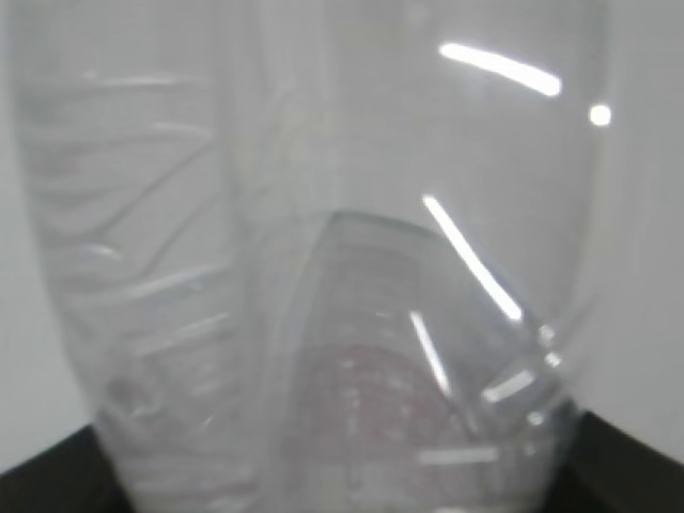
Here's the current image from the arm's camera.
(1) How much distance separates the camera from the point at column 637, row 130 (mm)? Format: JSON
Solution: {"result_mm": 303}
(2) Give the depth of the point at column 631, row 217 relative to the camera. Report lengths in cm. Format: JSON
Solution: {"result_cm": 29.6}
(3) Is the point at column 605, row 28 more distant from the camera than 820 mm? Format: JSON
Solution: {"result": false}
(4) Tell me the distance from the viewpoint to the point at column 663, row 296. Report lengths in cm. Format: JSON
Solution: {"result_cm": 28.7}
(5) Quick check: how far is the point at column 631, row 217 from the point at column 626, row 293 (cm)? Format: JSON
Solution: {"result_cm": 4.3}
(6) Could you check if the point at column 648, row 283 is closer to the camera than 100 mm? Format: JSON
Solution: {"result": false}
